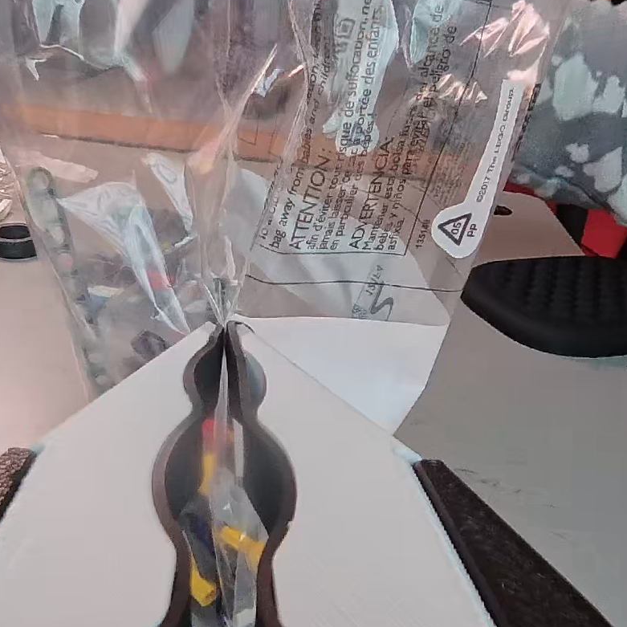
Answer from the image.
3D dist the surface at x=280, y=571 to the surface at x=299, y=395: 3.9 centimetres
depth reading for the surface at x=403, y=270: 15.8 centimetres
range to the surface at x=204, y=34: 14.5 centimetres
spatial distance the surface at x=204, y=34 to the surface at x=403, y=270: 6.7 centimetres
